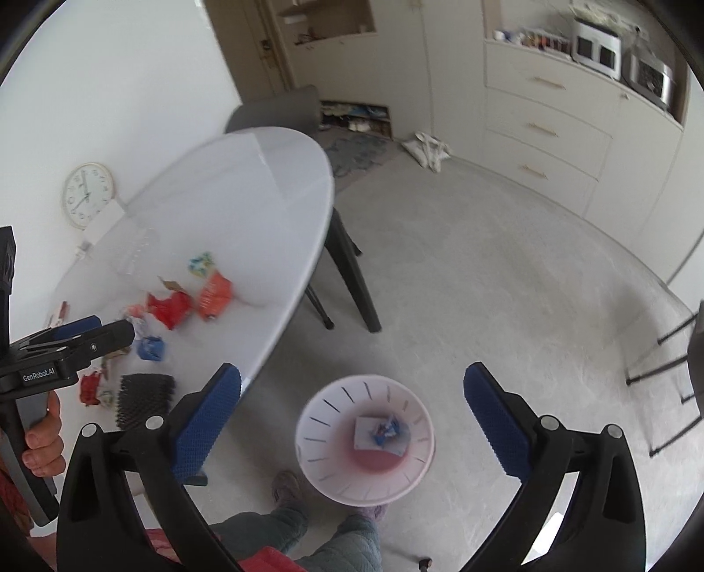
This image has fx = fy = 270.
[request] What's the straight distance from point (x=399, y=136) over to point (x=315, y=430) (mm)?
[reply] 2080
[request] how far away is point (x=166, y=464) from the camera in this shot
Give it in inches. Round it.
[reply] 2
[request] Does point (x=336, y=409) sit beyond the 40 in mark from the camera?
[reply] No.
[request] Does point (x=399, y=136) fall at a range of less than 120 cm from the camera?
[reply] No.
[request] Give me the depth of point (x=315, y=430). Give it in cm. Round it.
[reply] 49
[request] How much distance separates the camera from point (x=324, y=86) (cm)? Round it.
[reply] 194
